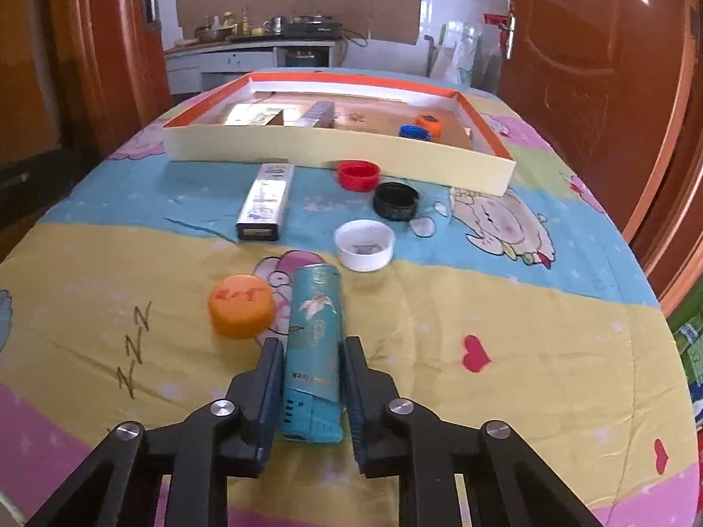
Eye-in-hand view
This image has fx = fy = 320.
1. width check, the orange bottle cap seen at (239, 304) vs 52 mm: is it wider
No
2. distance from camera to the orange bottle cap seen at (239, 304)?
132 mm
